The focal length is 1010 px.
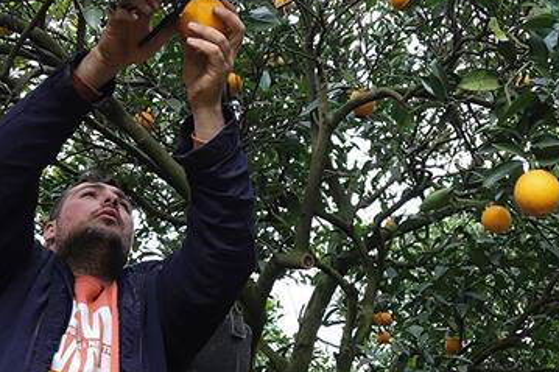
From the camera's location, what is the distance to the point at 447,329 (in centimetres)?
392

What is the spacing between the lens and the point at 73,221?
2.17 meters

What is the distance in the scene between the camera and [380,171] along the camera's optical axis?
415 centimetres

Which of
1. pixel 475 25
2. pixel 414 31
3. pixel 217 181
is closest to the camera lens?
pixel 217 181

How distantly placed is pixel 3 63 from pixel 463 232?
1855 millimetres

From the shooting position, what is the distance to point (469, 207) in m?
3.45

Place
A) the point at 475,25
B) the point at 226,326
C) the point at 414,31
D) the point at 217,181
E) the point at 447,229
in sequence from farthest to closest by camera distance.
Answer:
the point at 447,229, the point at 414,31, the point at 475,25, the point at 226,326, the point at 217,181

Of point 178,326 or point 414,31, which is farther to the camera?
point 414,31

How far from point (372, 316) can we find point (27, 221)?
7.57ft

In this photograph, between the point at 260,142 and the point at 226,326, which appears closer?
the point at 226,326

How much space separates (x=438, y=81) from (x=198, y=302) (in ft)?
2.70

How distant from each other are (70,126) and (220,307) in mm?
513

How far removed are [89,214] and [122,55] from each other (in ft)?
1.48

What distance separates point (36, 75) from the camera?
9.66 feet

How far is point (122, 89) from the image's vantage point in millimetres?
3867

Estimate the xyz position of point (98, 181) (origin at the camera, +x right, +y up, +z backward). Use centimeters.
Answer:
(-42, 1, -231)

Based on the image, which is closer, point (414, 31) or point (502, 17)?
point (502, 17)

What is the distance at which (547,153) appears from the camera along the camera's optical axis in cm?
222

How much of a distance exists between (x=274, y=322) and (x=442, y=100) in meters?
5.22

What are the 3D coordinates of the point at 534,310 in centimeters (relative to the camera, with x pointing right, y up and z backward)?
(93, -45, -377)

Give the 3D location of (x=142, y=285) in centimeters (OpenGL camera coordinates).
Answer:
(-30, -22, -220)

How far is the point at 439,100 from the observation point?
2526 mm

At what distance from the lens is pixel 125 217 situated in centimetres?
222
